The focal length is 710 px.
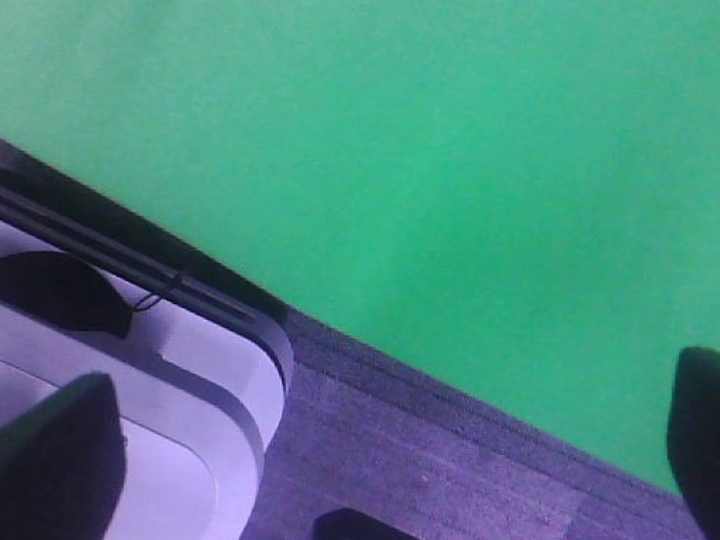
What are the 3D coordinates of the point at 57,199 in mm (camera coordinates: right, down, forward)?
(-382, -90, 917)

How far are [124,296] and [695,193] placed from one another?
0.574 m

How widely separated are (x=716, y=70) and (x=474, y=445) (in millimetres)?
910

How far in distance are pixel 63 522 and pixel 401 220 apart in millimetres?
223

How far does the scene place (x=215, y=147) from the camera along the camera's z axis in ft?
1.011

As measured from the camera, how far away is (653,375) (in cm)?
31.9

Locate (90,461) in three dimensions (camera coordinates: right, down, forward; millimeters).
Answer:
(-41, 29, 112)

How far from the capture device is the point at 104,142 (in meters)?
0.308

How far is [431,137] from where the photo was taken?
0.306 m

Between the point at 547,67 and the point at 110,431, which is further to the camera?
the point at 547,67

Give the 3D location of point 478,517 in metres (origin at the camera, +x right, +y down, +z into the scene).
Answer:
(0.188, 0.391, 1.151)

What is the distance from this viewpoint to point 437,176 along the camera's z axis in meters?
0.309

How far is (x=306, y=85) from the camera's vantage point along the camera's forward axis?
0.304 m

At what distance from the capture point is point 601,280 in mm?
314

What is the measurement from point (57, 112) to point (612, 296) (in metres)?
0.254

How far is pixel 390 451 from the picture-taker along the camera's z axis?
3.729 feet

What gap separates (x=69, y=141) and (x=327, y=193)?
0.369 ft

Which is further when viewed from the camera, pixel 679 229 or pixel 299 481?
pixel 299 481

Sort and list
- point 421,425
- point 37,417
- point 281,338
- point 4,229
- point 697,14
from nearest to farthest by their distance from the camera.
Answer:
point 37,417
point 697,14
point 4,229
point 281,338
point 421,425

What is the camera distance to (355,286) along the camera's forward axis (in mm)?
316

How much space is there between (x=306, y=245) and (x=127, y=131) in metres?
0.091

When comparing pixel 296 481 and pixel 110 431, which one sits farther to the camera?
pixel 296 481

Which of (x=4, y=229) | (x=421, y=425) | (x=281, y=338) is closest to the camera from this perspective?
(x=4, y=229)
